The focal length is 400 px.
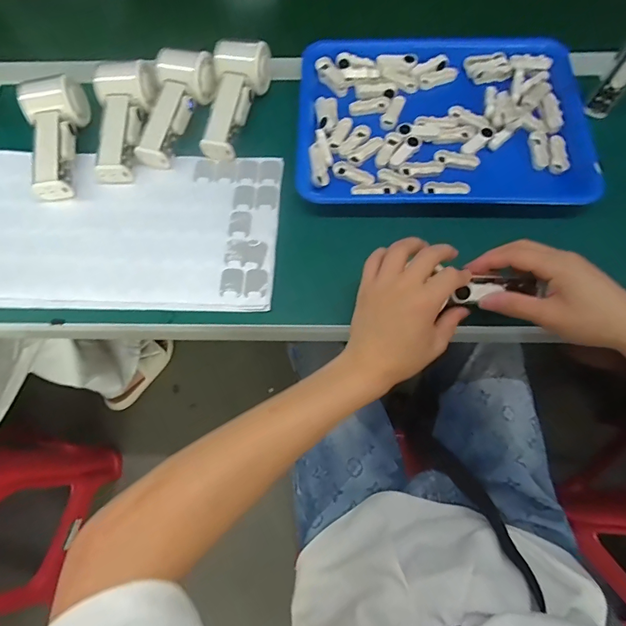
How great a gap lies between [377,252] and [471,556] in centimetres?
35.3

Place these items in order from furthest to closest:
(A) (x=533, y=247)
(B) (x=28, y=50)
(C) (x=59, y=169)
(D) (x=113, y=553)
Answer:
1. (B) (x=28, y=50)
2. (C) (x=59, y=169)
3. (A) (x=533, y=247)
4. (D) (x=113, y=553)

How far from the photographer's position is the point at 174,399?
3.707 feet

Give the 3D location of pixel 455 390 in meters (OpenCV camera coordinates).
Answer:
(0.199, 0.108, 0.562)

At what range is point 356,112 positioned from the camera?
51.0cm

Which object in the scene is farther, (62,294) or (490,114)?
(490,114)

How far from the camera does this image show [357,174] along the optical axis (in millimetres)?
474

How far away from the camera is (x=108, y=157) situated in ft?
1.527

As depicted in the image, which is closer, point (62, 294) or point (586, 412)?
point (62, 294)

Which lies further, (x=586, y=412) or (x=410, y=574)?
(x=586, y=412)

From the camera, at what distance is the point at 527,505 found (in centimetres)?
48.2

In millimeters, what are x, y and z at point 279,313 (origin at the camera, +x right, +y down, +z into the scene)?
(-35, 1, 428)

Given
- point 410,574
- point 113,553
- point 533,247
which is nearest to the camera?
point 113,553

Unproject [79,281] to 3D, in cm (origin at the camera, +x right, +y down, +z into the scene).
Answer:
(-25.7, -3.4, 44.4)

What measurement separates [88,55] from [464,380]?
1.169 m

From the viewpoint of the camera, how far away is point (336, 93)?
52.4cm

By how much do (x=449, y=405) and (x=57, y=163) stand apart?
22.82 inches

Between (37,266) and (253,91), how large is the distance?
32.9 centimetres

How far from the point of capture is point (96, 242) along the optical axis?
1.506 ft

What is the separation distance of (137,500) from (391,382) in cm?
20.4

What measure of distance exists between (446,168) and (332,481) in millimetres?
396

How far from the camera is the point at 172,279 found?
438 mm

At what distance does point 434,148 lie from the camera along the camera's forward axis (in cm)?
48.2
